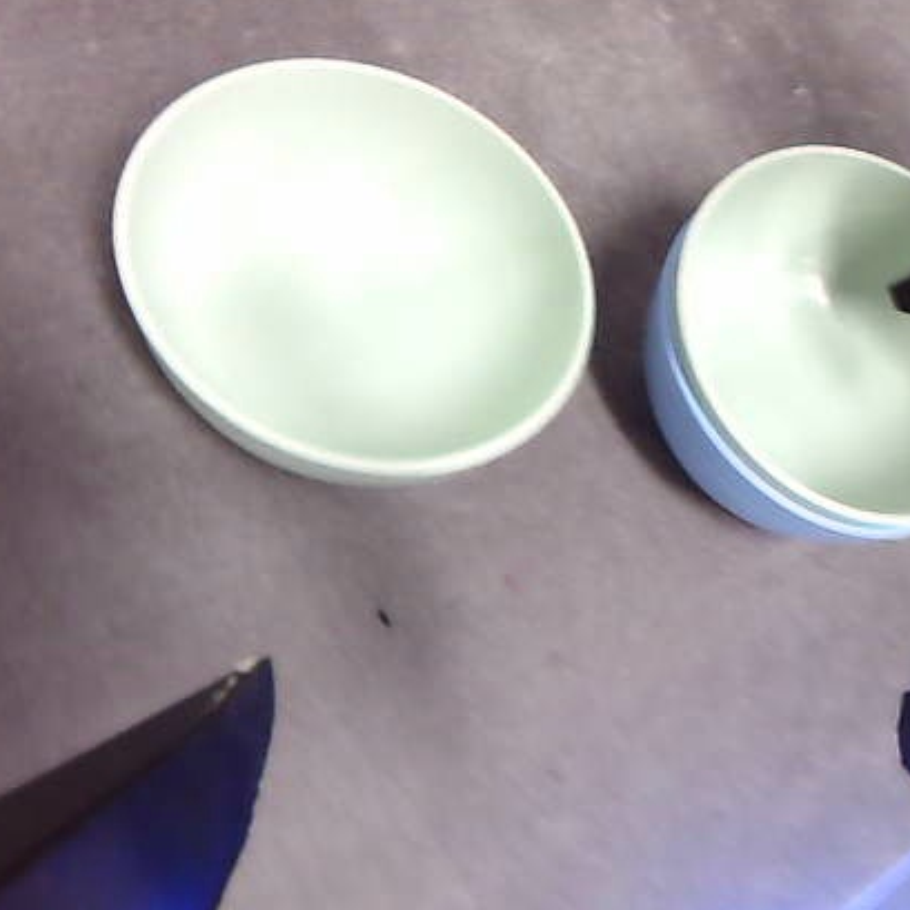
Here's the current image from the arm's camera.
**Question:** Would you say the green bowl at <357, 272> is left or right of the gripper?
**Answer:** Left.

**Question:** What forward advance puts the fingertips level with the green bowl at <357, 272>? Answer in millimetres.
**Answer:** Approximately 233 millimetres.

